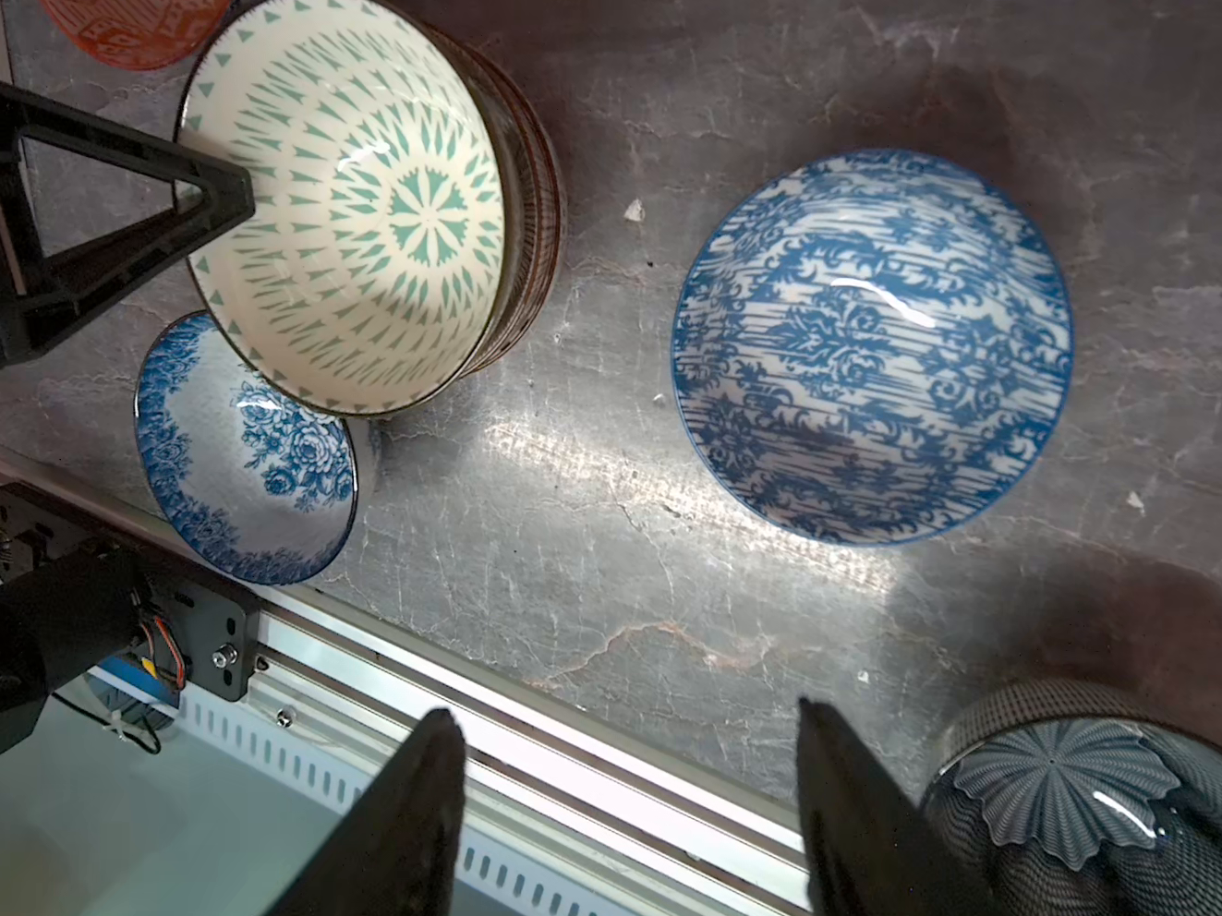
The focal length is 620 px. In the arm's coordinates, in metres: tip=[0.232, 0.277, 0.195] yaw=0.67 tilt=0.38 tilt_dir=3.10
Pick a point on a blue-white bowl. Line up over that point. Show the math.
Blue-white bowl: at (872, 340)
Going straight down, the gripper lands at: (732, 465)
Offset right in the picture ≈ 0.045 m
Offset up in the picture ≈ 0.038 m
Picture right, in the arm's axes = (cos(yaw), sin(yaw)) = (cos(0.67), sin(0.67)) = (0.784, 0.621)
Picture up, in the arm's axes = (-sin(yaw), cos(yaw)) = (-0.621, 0.784)
Move = offset right · picture right + offset up · picture up = 0.045 · (0.784, 0.621) + 0.038 · (-0.621, 0.784) = (0.012, 0.058) m
Goal = tip + move = (0.232, 0.277) + (0.012, 0.058) = (0.244, 0.335) m
Distance to move = √(0.012² + 0.058²) = 0.059 m
Lined up before the move (within 0.02 m)? 0.059 ≥ 0.02, so no
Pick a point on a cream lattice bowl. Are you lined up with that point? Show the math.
Cream lattice bowl: at (360, 211)
Going straight down, the gripper lands at: (732, 465)
Offset right in the picture ≈ -0.142 m
Offset up in the picture ≈ 0.080 m
Picture right, in the arm's axes = (cos(yaw), sin(yaw)) = (cos(0.67), sin(0.67)) = (0.784, 0.621)
Picture up, in the arm's axes = (-sin(yaw), cos(yaw)) = (-0.621, 0.784)
Move = offset right · picture right + offset up · picture up = -0.142 · (0.784, 0.621) + 0.080 · (-0.621, 0.784) = (-0.161, -0.025) m
Goal = tip + move = (0.232, 0.277) + (-0.161, -0.025) = (0.071, 0.252) m
Distance to move = √((-0.161)² + (-0.025)²) = 0.163 m
Lined up (within 0.02 m)? 0.163 ≥ 0.02, so no
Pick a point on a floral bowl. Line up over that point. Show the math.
Floral bowl: at (255, 442)
Going straight down, the gripper lands at: (732, 465)
Offset right in the picture ≈ -0.247 m
Offset up in the picture ≈ -0.025 m (measured parallel to the ground, though from here the point appears above the landing spot)
Picture right, in the arm's axes = (cos(yaw), sin(yaw)) = (cos(0.67), sin(0.67)) = (0.784, 0.621)
Picture up, in the arm's axes = (-sin(yaw), cos(yaw)) = (-0.621, 0.784)
Move = offset right · picture right + offset up · picture up = -0.247 · (0.784, 0.621) + (-0.025) · (-0.621, 0.784) = (-0.178, -0.173) m
Goal = tip + move = (0.232, 0.277) + (-0.178, -0.173) = (0.054, 0.104) m
Distance to move = √((-0.178)² + (-0.173)²) = 0.248 m
Lined up before the move (within 0.02 m)? 0.248 ≥ 0.02, so no
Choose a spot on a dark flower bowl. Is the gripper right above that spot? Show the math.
Dark flower bowl: at (1089, 818)
Going straight down, the gripper lands at: (732, 465)
Offset right in the picture ≈ 0.143 m
Offset up in the picture ≈ -0.138 m
Picture right, in the arm's axes = (cos(yaw), sin(yaw)) = (cos(0.67), sin(0.67)) = (0.784, 0.621)
Picture up, in the arm's axes = (-sin(yaw), cos(yaw)) = (-0.621, 0.784)
Move = offset right · picture right + offset up · picture up = 0.143 · (0.784, 0.621) + (-0.138) · (-0.621, 0.784) = (0.198, -0.019) m
Goal = tip + move = (0.232, 0.277) + (0.198, -0.019) = (0.430, 0.258) m
Distance to move = √(0.198² + (-0.019)²) = 0.199 m
Lined up (within 0.02 m)? 0.199 ≥ 0.02, so no
